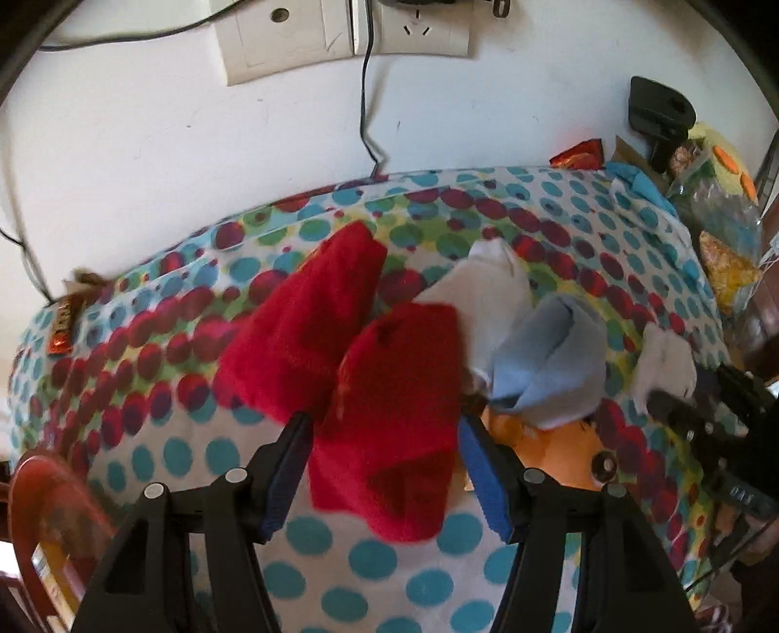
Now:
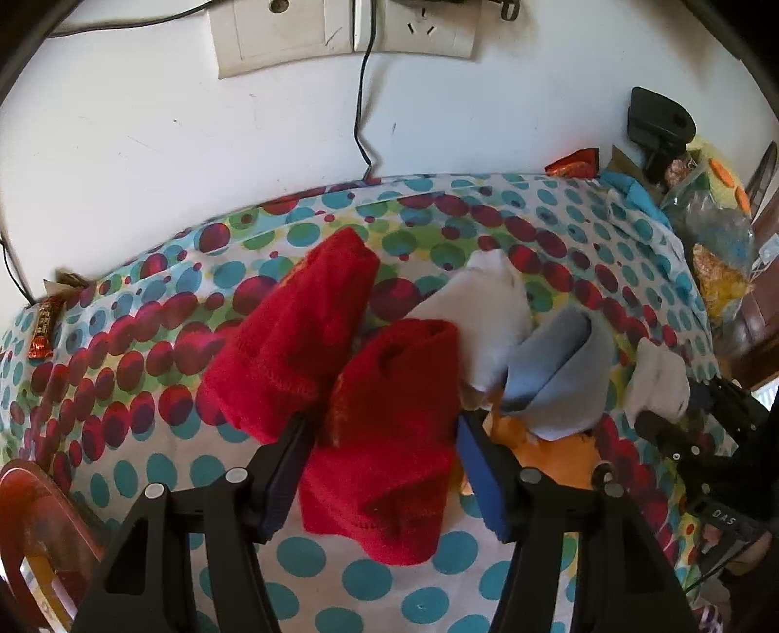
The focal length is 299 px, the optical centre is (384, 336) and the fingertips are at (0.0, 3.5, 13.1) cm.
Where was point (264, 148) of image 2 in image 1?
[274, 149]
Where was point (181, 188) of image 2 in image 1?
[196, 189]
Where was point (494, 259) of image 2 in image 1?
[495, 247]
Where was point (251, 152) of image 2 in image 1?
[262, 154]
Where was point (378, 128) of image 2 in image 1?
[383, 127]
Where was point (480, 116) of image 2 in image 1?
[481, 111]
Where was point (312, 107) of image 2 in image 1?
[318, 110]
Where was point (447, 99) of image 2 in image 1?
[447, 96]
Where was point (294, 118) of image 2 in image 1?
[301, 120]
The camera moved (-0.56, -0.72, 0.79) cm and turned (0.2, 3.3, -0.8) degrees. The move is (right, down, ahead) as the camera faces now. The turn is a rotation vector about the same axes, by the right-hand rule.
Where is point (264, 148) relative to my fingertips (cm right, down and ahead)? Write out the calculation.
In image 1: (274, 149)
Lens distortion: too large to triangulate
Estimated depth ≈ 16.7 cm
Right of the camera ≈ -8.4 cm
Down from the camera ≈ -13.2 cm
From the fingertips = (right, down, depth) - fingertips = (-8.4, -13.2, 16.7) - (0.0, 3.5, 13.1) = (-8.4, -16.7, 3.6) cm
Between the fingers? no
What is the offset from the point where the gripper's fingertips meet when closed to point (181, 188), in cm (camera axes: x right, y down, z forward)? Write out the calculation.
In image 1: (196, 189)
Lens distortion: too large to triangulate
Estimated depth ≈ 16.4 cm
Right of the camera ≈ -15.1 cm
Down from the camera ≈ -11.0 cm
From the fingertips = (right, down, depth) - fingertips = (-15.1, -11.0, 16.4) - (0.0, 3.5, 13.1) = (-15.1, -14.5, 3.3) cm
Between the fingers? no
